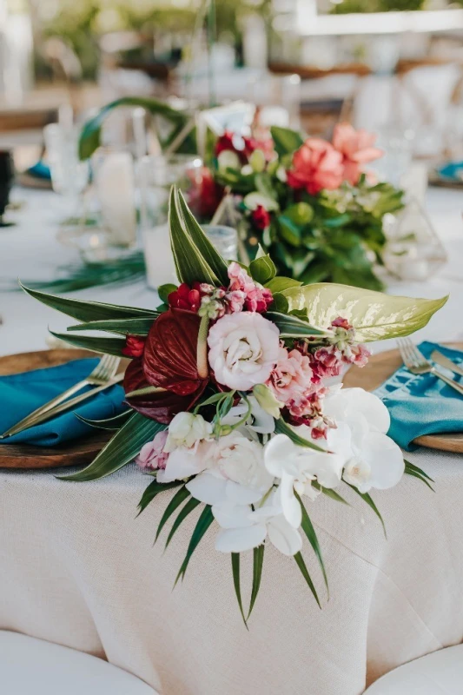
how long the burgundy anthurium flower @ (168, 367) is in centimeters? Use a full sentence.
Taking its longest dimension, the burgundy anthurium flower @ (168, 367) measures about 11.5 cm.
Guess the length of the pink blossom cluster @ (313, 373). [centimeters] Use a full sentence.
The true length of the pink blossom cluster @ (313, 373), not its pixel size, is 10.8 cm.
